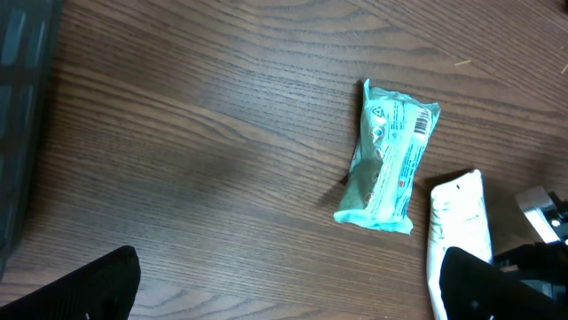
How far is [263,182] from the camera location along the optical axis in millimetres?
255

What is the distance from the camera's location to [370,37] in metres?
0.249

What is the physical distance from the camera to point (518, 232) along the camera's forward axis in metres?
0.344

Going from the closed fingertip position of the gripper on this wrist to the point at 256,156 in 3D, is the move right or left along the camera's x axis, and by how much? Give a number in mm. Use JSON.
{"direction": "left", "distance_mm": 24}

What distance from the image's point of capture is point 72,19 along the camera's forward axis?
19.8cm

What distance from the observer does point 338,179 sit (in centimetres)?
27.1

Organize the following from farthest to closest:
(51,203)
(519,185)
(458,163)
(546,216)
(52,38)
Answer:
(519,185) > (458,163) > (546,216) > (51,203) > (52,38)

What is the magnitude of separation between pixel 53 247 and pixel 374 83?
0.986ft

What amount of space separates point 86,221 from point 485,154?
38.6 cm

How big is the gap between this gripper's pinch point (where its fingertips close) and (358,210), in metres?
0.157

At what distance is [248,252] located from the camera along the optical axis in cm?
26.7

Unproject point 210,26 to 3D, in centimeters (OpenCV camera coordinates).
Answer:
(-5.7, -10.2, 21.8)

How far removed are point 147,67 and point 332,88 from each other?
0.487ft

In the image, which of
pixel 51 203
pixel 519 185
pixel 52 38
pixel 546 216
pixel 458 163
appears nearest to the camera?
pixel 52 38

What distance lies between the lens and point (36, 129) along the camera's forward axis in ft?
0.665

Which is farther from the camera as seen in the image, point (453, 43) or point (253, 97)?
point (453, 43)

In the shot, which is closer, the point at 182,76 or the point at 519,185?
the point at 182,76

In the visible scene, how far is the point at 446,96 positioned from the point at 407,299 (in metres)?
0.226

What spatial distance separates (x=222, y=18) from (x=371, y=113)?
0.460 ft

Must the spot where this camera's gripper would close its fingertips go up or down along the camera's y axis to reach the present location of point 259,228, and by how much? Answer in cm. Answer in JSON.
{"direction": "down", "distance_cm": 2.8}

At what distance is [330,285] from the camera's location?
297 mm

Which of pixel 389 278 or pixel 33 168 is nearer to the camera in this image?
pixel 33 168

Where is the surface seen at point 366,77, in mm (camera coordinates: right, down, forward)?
(73, -74, 256)

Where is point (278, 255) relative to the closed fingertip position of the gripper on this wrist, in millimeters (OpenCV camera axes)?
(-6, 56, 179)

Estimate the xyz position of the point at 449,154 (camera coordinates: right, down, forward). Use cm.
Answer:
(16.9, -0.7, 29.5)

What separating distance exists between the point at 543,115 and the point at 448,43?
0.495 ft

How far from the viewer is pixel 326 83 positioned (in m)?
0.249
